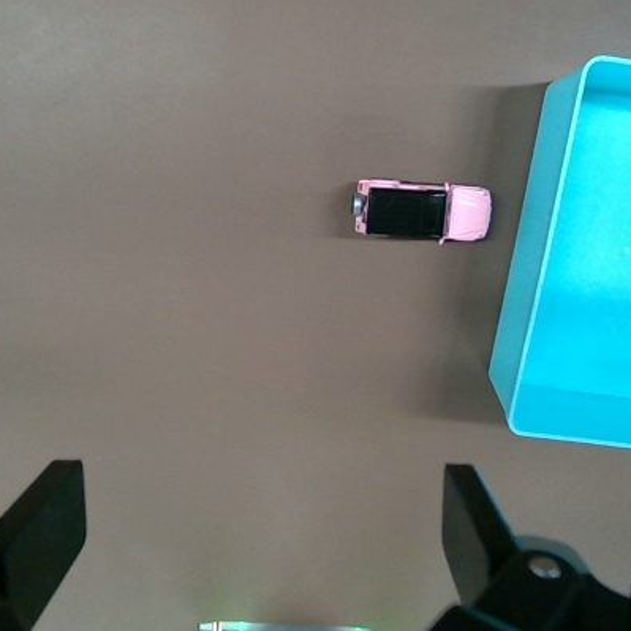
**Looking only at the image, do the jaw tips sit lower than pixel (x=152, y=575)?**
No.

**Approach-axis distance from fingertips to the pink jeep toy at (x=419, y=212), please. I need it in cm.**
39.4 cm or so.

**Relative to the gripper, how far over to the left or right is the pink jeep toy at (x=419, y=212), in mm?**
It comes to 112 mm right.

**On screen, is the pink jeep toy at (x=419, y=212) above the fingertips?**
Yes.

